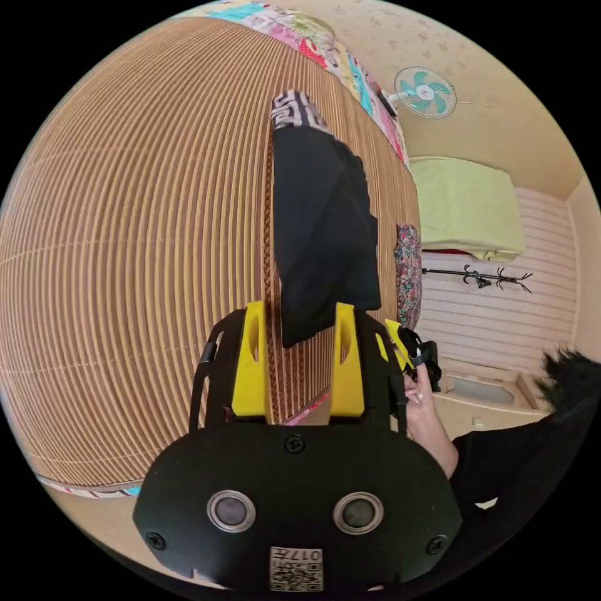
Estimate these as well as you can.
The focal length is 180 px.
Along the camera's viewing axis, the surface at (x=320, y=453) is 4 cm out.
